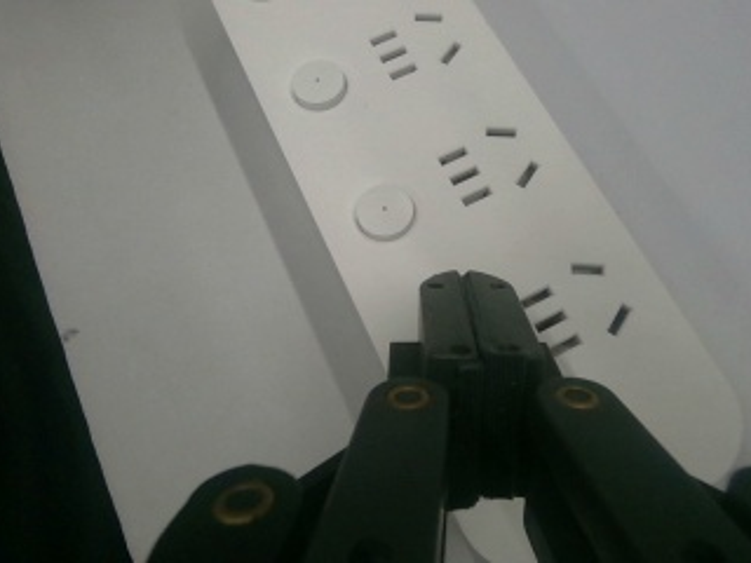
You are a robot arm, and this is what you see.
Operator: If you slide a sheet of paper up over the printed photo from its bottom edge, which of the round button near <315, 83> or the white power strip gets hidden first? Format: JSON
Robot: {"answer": "the white power strip"}
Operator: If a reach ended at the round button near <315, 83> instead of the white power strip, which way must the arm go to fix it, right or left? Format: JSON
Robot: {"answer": "right"}
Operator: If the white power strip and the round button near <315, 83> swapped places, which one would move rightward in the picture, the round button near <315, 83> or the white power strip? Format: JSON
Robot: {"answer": "the round button"}
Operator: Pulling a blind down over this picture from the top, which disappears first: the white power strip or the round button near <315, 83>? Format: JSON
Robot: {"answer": "the round button"}
